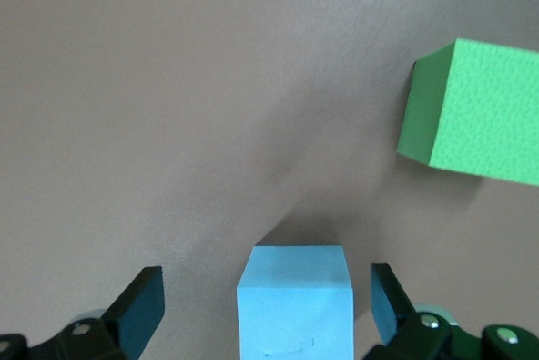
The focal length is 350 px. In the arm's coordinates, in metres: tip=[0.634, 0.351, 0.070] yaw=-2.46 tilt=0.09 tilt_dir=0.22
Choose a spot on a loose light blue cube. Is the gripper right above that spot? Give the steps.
Loose light blue cube: pixel (292, 302)
Spot straight below the gripper: (282, 224)
Error right in the image ≈ 0.010 m
Error up in the image ≈ -0.021 m
Image right, in the arm's axes = (cos(yaw), sin(yaw)) = (cos(-2.46), sin(-2.46)) = (-0.777, -0.630)
Image up, in the arm's axes = (-sin(yaw), cos(yaw)) = (0.630, -0.777)
Move = error right × image right + error up × image up = 0.010 × (-0.777, -0.630) + (-0.021) × (0.630, -0.777) = (-0.021, 0.010) m
Target = tip + move = (0.634, 0.351) + (-0.021, 0.010) = (0.613, 0.361) m
Length of the move = √((-0.021)² + 0.010²) = 0.023 m
Lined up (within 0.02 m)? 0.023 ≥ 0.02, so no
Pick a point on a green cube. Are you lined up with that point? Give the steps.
Green cube: pixel (489, 110)
Spot straight below the gripper: (282, 224)
Error right in the image ≈ 0.103 m
Error up in the image ≈ 0.073 m
Image right, in the arm's axes = (cos(yaw), sin(yaw)) = (cos(-2.46), sin(-2.46)) = (-0.777, -0.630)
Image up, in the arm's axes = (-sin(yaw), cos(yaw)) = (0.630, -0.777)
Move = error right × image right + error up × image up = 0.103 × (-0.777, -0.630) + 0.073 × (0.630, -0.777) = (-0.034, -0.122) m
Target = tip + move = (0.634, 0.351) + (-0.034, -0.122) = (0.600, 0.229) m
Length of the move = √((-0.034)² + (-0.122)²) = 0.127 m
Lined up (within 0.02 m)? 0.127 ≥ 0.02, so no
